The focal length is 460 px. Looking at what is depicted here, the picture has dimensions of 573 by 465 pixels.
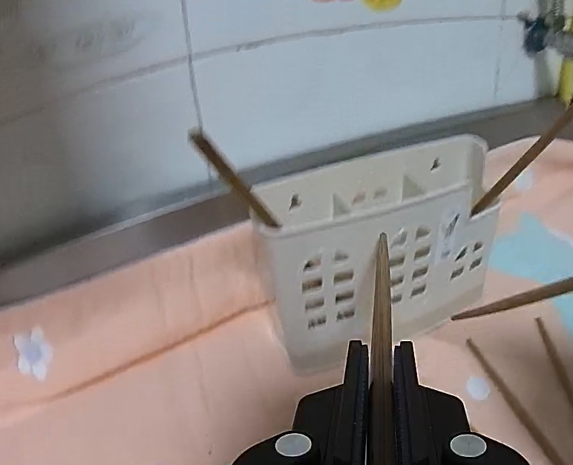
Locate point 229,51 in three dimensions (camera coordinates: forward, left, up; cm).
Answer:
(34.5, 5.0, 14.3)

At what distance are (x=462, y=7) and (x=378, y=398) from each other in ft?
1.39

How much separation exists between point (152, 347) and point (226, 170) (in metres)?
0.21

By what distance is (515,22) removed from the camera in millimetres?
425

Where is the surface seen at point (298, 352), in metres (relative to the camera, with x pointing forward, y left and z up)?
(0.345, -0.007, -0.092)

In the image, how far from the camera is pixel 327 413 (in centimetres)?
9.2

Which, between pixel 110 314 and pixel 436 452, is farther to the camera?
pixel 110 314

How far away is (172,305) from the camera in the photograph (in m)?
0.38

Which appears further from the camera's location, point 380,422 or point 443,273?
point 443,273

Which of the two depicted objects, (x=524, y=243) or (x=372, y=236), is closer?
(x=372, y=236)

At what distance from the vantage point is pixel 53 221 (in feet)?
1.17

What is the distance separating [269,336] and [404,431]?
31.6 cm

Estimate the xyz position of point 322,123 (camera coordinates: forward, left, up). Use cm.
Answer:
(41.2, -3.1, 10.0)

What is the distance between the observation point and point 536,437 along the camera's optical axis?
27.1 centimetres

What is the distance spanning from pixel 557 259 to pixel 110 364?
0.45 m

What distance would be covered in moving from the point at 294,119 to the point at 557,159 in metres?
0.34

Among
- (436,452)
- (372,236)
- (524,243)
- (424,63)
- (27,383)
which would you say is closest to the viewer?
(436,452)

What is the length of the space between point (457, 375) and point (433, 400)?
0.27m

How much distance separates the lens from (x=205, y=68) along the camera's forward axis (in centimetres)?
34.7

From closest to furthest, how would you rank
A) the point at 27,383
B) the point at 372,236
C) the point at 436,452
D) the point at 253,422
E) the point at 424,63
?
the point at 436,452, the point at 372,236, the point at 253,422, the point at 27,383, the point at 424,63

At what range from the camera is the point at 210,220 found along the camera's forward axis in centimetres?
38.5

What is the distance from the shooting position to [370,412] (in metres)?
0.10

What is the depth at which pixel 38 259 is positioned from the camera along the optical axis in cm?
33.9
